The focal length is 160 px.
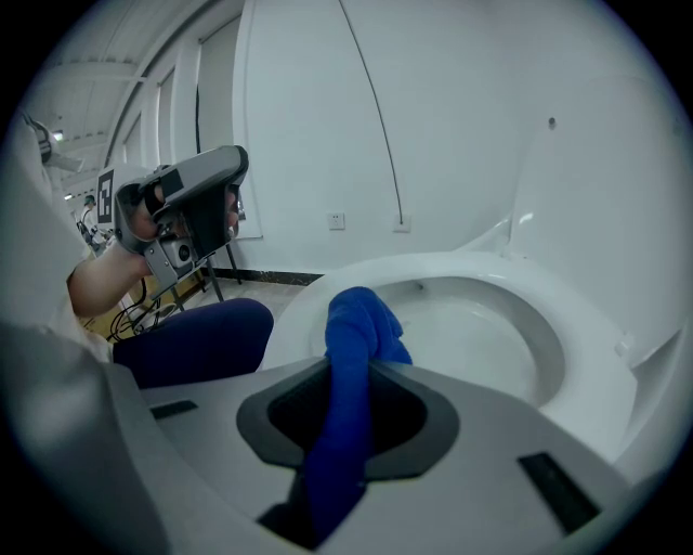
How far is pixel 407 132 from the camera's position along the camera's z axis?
0.564 meters

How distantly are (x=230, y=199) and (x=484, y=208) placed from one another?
0.975 m

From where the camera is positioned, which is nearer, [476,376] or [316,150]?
[476,376]

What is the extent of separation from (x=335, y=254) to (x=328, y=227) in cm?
16.0

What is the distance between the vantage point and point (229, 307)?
30.4 centimetres

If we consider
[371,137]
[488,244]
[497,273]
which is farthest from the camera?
[371,137]

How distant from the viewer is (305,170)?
2.471ft

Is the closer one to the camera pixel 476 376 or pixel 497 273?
pixel 476 376

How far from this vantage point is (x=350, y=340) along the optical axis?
0.100 m

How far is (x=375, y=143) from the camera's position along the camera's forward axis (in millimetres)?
623

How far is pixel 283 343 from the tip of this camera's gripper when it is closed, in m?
0.070

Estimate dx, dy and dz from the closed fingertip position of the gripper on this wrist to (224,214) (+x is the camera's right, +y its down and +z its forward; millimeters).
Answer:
(-129, -125, 40)

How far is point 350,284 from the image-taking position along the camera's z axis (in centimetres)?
23.0

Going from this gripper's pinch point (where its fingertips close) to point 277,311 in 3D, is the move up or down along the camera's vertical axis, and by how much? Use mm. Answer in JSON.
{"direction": "down", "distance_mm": 120}

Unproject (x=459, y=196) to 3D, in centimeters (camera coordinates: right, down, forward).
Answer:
(52.9, -39.9, 64.6)

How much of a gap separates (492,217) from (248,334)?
1077mm

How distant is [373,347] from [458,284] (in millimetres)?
267

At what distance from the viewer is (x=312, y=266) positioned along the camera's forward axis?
1.012 m

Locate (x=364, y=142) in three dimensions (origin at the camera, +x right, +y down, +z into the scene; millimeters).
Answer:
(71, -641, 630)

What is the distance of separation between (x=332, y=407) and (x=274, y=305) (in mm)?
918

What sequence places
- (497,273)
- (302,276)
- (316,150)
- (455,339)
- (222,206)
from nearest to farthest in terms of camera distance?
1. (222,206)
2. (497,273)
3. (455,339)
4. (316,150)
5. (302,276)

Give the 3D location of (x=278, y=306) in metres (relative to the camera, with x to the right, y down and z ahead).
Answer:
(-0.402, 0.151, 0.887)

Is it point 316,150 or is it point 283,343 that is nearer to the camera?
point 283,343

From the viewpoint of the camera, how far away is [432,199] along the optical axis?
27.12 inches

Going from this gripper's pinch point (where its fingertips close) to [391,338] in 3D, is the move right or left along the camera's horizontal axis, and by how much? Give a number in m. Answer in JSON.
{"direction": "right", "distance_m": 0.038}

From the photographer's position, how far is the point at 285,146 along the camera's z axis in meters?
0.704

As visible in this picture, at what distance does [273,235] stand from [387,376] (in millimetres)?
1085
